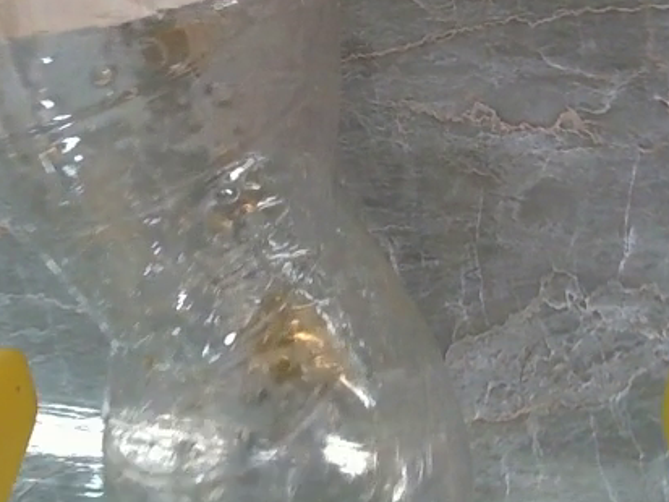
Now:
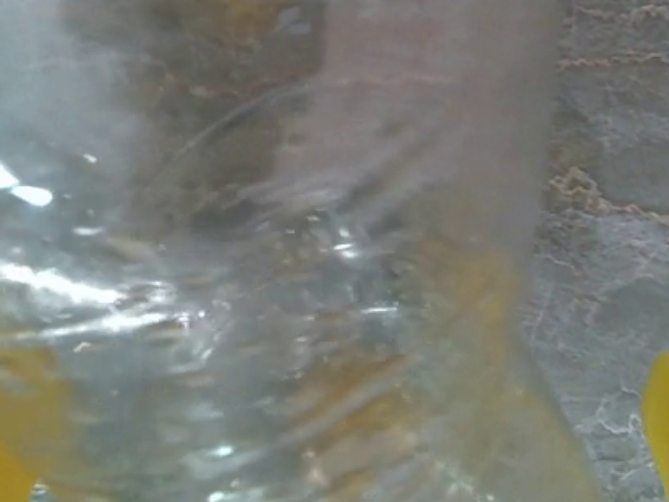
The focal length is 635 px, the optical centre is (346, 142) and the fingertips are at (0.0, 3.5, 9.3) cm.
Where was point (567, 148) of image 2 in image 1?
[469, 89]
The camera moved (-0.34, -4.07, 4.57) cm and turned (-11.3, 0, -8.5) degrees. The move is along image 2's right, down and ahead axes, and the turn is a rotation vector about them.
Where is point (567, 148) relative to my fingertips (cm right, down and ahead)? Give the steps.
Match in image 1: (469, 89)
Lens distortion: small
With the camera's turn undone = (469, 89) rotated by (11.3, 0, 8.5) degrees = (489, -21)
Shift in y = -21 - 148 = -169 px
Pixels from centre = -21 - 142 = -163 px
Depth = (focal length * move down - pixels from centre * move ahead) / shift = (635 * (-4.07) - (-163) * 4.57) / (-169) = (-2584.45 - (-744.91)) / (-169) = -1839.54 / (-169) = 10.9 cm
Right of the camera = (x - centre x) * depth / focal length = (567 - 346) * 10.9 / 635 = 3.8 cm
Down from the camera = (y - centre y) * depth / focal length = (148 - 142) * 10.9 / 635 = 0.1 cm
Offset = (right, down, depth) - fingertips = (3.8, 0.1, 10.9) - (0.0, 3.5, 9.3) = (3.8, -3.4, 1.6) cm
Between the fingers? no
